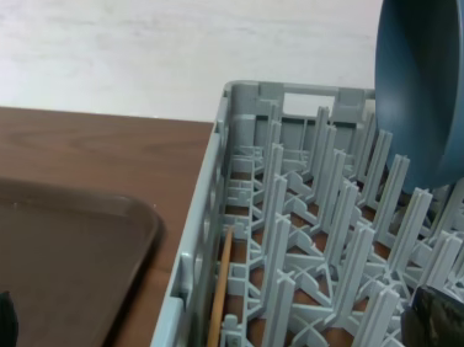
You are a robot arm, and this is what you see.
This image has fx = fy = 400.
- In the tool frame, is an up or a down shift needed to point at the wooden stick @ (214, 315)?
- down
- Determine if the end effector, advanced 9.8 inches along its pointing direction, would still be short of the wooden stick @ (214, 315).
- no
